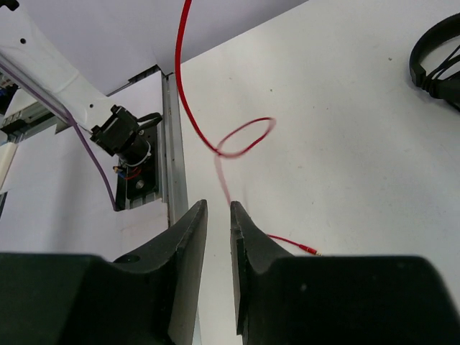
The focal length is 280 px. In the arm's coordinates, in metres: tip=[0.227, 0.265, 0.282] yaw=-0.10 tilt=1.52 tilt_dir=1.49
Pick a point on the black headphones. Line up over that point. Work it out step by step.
Black headphones: pixel (443, 89)
Where the gripper would land: (299, 306)
Offset right in the picture ≈ 0.243 m
Offset up in the picture ≈ 0.252 m
Picture right, in the arm's axes = (cos(yaw), sin(yaw)) = (cos(-0.10), sin(-0.10)) = (0.995, -0.100)
Picture up, in the arm's axes = (-sin(yaw), cos(yaw)) = (0.100, 0.995)
Move = offset right × picture right + offset up × picture up = 0.243 × (0.995, -0.100) + 0.252 × (0.100, 0.995) = (0.267, 0.226) m
New position = tip + move = (0.227, 0.265) + (0.267, 0.226) = (0.494, 0.491) m
Length of the move = √(0.267² + 0.226²) = 0.350 m
Lined up before moving (within 0.02 m)? 0.350 ≥ 0.02, so no
